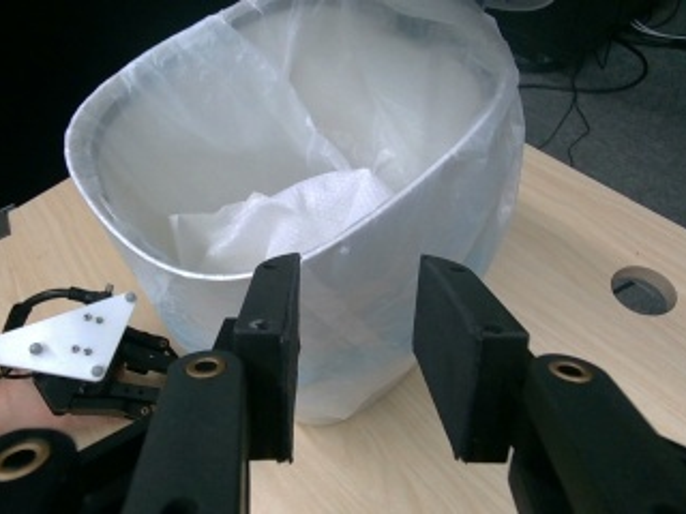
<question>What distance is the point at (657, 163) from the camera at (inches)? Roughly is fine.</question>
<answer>I'd say 56 inches.</answer>
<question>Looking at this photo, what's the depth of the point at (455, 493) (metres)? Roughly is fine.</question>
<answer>It's roughly 0.34 metres from the lens.</answer>
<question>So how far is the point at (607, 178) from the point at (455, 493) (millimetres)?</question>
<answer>Close to 1345 millimetres.</answer>
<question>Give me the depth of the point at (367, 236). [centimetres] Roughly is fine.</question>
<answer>That's 18 centimetres.</answer>
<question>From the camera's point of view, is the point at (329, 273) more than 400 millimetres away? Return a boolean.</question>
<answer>false</answer>
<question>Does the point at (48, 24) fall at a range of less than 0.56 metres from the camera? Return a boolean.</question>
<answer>false</answer>
